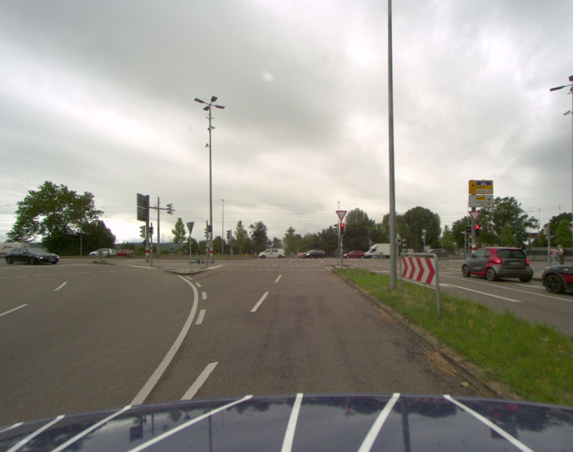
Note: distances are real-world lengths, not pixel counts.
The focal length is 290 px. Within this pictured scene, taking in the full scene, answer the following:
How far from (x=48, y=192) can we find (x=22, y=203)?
4704 millimetres

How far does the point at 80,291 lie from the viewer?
11.7 m

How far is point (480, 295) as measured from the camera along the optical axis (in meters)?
8.58

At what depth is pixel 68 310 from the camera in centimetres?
832

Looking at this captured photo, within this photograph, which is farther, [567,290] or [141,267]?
[141,267]

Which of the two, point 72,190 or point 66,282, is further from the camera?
point 72,190

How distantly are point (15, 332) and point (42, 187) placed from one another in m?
66.8

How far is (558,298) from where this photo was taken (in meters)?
8.18

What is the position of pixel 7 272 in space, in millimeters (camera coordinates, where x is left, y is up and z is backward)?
(18384, -3165, -19659)

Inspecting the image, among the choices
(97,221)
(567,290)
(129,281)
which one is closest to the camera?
(567,290)

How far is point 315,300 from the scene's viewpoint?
853 centimetres

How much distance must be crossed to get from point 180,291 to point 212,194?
15701 mm

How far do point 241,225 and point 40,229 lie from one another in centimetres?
3753

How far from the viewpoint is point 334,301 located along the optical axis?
26.9ft

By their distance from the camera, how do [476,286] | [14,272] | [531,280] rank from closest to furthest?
[476,286]
[531,280]
[14,272]

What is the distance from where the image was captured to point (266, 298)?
9.30 m

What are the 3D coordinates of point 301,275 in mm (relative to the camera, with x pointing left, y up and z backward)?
(-916, -2900, -16355)

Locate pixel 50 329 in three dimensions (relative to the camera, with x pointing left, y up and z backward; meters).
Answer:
(5.19, -2.31, -6.40)

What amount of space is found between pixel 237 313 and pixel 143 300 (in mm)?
4016

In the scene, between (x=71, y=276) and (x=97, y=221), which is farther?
(x=97, y=221)

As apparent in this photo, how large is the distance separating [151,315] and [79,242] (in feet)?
209

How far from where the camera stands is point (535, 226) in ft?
231

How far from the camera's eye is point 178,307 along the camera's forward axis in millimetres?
8339
